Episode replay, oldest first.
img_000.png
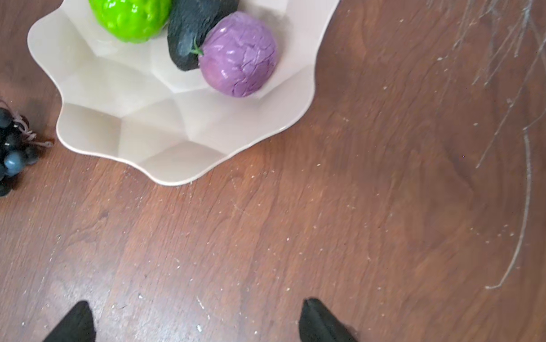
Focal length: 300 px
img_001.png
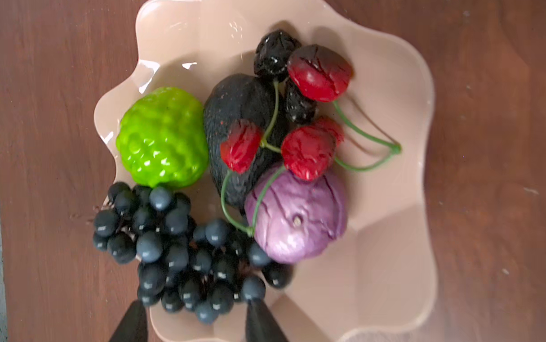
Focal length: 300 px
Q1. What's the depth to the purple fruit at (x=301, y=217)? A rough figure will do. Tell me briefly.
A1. The depth is 18 cm.

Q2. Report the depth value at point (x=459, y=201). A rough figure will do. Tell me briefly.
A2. Approximately 21 cm.

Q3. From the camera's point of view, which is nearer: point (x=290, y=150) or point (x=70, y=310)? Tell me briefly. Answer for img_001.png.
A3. point (x=290, y=150)

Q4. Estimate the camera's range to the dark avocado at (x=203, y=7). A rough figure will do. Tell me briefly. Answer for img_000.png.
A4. Maybe 23 cm.

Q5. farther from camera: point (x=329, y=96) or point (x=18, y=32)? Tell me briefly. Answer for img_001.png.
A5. Looks like point (x=18, y=32).

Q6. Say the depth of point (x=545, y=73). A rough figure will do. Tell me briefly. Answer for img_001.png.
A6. Looks like 19 cm.

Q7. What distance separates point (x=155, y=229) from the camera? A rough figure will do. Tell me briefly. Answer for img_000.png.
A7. Close to 27 cm.

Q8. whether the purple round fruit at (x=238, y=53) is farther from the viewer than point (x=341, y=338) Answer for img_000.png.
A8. Yes

